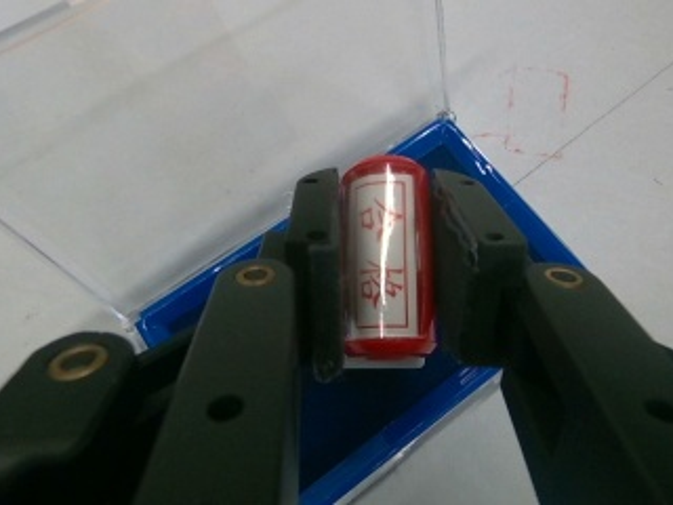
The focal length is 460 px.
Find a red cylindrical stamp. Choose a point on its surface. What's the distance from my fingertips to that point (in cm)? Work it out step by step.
Where the fingertips would meet: at (373, 232), depth: about 10.8 cm
Red cylindrical stamp: at (385, 184), depth: about 9.9 cm
Forward = object depth - fingertip depth = 9.9 - 10.8 = -0.9 cm
Right of the fingertips: about 0.2 cm
Down from the fingertips: about -1.0 cm
Distance = sqrt(forward^2 + right^2 + down^2) = sqrt((-0.9)^2 + 0.2^2 + (-1.0)^2) = 1.4 cm
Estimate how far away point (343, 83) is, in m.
0.195
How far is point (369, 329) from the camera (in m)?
0.093
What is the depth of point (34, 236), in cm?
17.4
